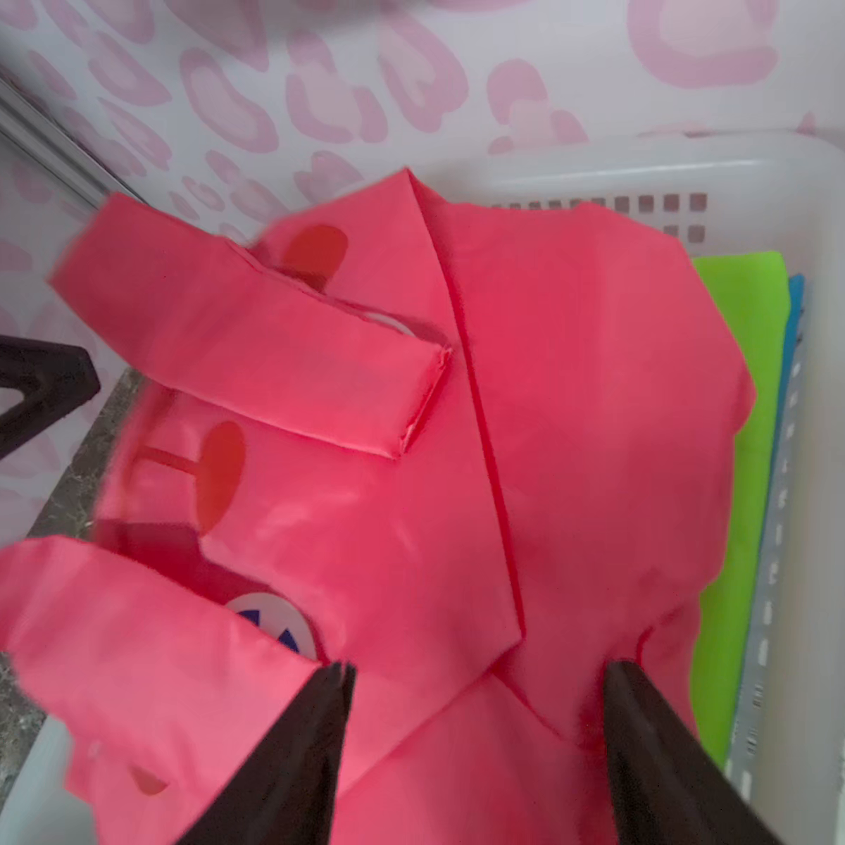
**In its own camera frame, must the tool tip rise or drop to point straight at the green sheet @ <746, 441>?**
Up

**Depth estimate for the green sheet @ <746, 441>, please. In mm, please.**
138 millimeters

**Relative to my fingertips, how far to the side is the green sheet @ <746, 441> (mm)?**
Right 81 millimeters

